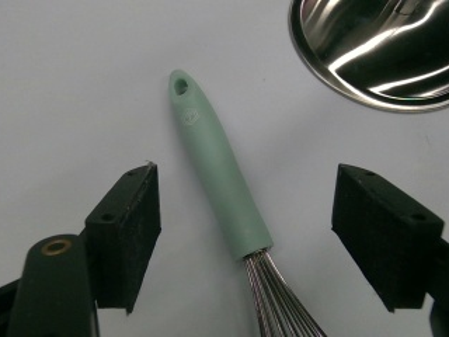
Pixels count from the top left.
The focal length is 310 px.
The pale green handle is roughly 0.021 m across.
